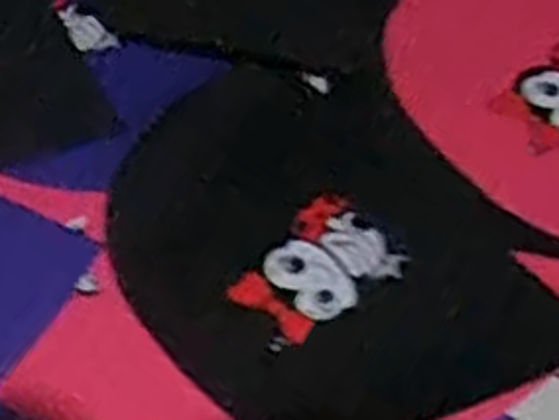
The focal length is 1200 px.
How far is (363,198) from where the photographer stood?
0.757 meters

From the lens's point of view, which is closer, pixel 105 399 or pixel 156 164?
pixel 105 399

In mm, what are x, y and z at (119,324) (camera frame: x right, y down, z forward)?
(-93, 66, 694)

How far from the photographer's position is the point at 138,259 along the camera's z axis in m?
0.713

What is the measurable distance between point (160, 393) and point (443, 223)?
0.205 metres

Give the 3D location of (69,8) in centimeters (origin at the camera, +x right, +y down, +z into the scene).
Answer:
(-14.9, -14.3, 83.8)

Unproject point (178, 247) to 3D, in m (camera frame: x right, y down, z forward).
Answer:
(-0.061, 0.022, 0.718)

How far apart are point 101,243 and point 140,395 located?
4.07 inches

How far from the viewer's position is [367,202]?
757mm

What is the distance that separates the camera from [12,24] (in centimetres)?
82.2

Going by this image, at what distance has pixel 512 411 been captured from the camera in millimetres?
684

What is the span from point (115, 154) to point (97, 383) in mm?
154

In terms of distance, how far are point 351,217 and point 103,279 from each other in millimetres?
157

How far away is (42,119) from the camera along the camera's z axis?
0.783 meters

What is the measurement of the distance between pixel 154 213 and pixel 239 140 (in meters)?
0.077

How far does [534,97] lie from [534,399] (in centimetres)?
23.9

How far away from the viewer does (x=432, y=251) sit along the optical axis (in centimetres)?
74.0

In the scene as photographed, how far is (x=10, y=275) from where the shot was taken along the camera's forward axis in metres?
0.704

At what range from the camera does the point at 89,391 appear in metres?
0.663
